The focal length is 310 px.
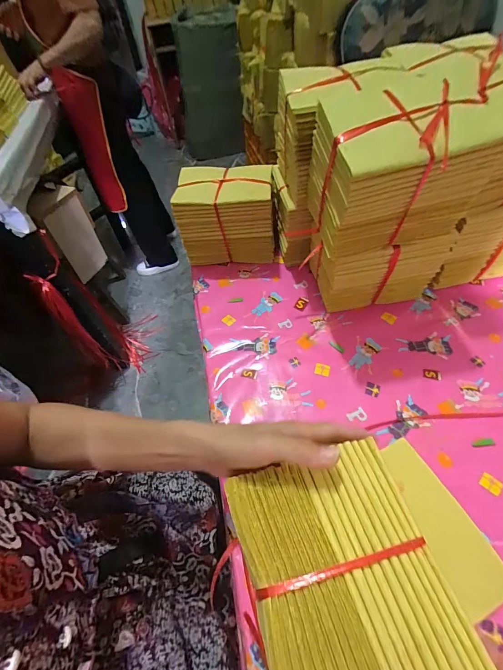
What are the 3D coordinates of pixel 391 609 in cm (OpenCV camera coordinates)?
(9.3, 18.3, 20.5)

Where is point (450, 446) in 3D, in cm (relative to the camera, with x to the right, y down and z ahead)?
(24.2, 13.6, 37.5)

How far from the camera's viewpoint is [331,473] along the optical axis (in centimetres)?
25.5

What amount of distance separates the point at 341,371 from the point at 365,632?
0.956 feet

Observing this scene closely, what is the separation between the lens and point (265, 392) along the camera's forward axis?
17.08 inches

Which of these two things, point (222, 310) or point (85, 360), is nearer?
point (222, 310)

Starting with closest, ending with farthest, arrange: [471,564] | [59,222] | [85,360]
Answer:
[471,564] < [59,222] < [85,360]

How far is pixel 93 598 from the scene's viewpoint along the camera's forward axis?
0.289 meters

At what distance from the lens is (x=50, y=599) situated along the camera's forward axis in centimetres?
24.0

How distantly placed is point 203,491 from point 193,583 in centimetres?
12.0

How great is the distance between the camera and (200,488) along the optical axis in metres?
0.513

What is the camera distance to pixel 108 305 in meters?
1.531

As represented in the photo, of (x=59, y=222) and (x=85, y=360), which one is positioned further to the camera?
(x=85, y=360)

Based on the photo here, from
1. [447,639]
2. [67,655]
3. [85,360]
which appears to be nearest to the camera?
[447,639]

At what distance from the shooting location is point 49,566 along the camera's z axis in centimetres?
24.8

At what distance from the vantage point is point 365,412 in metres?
0.405

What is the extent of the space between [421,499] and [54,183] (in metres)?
1.368

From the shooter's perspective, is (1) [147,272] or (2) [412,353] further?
(1) [147,272]

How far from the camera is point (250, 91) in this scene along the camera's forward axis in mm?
1683

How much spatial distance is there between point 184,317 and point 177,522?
42.14 inches

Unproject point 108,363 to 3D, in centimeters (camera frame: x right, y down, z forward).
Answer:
(-59.2, 11.7, 127.0)

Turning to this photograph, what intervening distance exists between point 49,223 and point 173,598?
1.260 meters

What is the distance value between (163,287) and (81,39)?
37.64 inches
